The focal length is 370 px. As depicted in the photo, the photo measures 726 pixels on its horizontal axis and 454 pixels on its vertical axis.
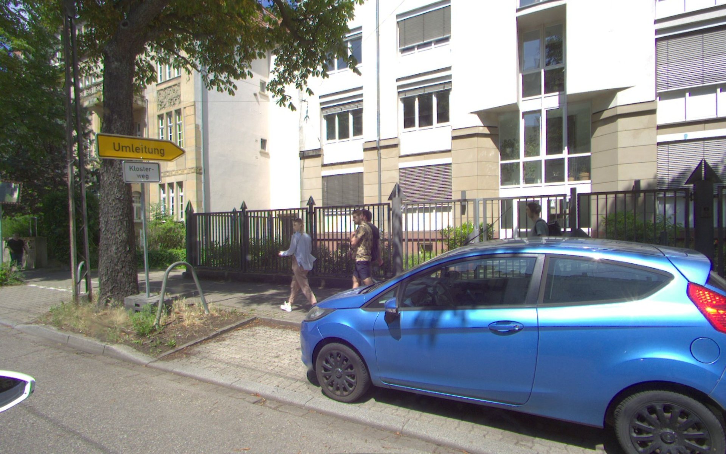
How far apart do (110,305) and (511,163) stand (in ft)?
41.0

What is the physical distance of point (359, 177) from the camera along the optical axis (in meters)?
15.8

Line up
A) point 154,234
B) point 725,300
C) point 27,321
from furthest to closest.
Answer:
1. point 154,234
2. point 27,321
3. point 725,300

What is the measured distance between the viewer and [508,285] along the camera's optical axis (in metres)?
4.08

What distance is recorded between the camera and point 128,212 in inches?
258

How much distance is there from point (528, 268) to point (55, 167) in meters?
21.5

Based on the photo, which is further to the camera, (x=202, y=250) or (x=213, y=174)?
(x=213, y=174)

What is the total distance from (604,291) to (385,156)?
12169 mm

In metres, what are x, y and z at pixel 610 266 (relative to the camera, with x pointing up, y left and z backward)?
(-0.22, -1.76, -2.66)

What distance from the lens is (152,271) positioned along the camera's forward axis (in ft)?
47.8

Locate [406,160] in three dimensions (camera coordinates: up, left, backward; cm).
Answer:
(277, -170, -1471)

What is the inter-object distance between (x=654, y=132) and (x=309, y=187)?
12.7 metres

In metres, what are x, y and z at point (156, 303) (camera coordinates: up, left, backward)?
(-1.08, 3.34, -6.00)

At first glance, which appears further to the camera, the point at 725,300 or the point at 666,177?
the point at 666,177

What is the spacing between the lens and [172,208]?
22.2 m

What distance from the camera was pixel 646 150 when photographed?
1101 centimetres

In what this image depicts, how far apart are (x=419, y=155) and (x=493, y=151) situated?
2.68 m

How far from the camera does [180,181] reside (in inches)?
856

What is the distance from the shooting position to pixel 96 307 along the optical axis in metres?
6.55

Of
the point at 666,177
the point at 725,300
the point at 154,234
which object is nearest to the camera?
the point at 725,300

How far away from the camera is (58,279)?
497 inches

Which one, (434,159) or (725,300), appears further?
(434,159)

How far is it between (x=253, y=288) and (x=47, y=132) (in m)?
10.4
